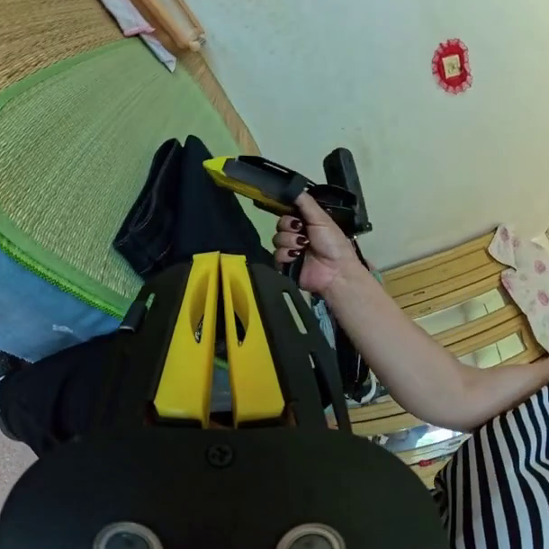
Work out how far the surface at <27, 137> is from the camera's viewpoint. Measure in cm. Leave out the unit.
15.5
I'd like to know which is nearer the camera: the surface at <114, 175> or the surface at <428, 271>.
surface at <114, 175>
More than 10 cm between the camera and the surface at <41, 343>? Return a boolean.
True
